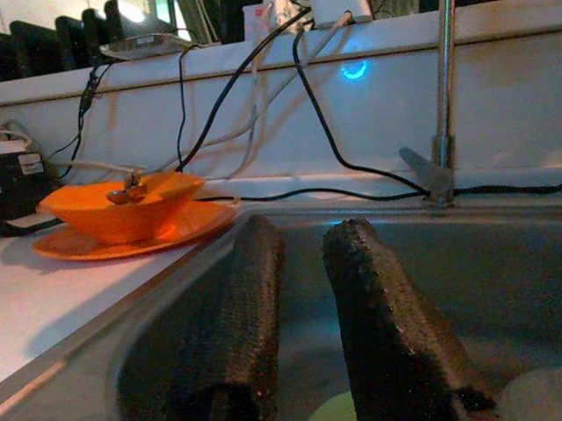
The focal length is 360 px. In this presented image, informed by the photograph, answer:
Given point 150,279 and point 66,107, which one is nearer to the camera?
point 150,279

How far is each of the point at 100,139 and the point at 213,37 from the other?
0.267 meters

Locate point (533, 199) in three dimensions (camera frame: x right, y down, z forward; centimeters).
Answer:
(30.9, -0.7, 41.4)

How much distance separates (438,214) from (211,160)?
1.148 feet

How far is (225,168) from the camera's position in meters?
0.569

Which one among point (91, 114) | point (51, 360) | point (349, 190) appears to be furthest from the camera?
point (91, 114)

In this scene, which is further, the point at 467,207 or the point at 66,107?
the point at 66,107

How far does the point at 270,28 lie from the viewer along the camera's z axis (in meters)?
0.479

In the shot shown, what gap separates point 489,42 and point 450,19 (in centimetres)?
6.4

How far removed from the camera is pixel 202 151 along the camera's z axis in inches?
22.44

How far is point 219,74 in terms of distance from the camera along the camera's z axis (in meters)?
0.518

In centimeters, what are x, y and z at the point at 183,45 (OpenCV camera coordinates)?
(-13.6, -23.7, 51.6)

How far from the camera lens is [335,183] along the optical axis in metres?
0.503

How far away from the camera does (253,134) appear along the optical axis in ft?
1.767

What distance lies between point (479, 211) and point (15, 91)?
78.0cm

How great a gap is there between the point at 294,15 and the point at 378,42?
0.129m

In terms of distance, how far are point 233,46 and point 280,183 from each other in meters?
0.208

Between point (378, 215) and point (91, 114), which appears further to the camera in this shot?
point (91, 114)

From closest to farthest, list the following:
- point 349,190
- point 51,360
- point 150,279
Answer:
1. point 51,360
2. point 150,279
3. point 349,190

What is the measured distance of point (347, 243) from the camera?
87 millimetres

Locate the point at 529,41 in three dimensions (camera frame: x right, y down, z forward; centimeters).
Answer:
(29.2, -18.9, 39.8)

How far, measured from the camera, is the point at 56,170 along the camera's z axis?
2.182 feet

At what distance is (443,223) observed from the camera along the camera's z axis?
0.391m
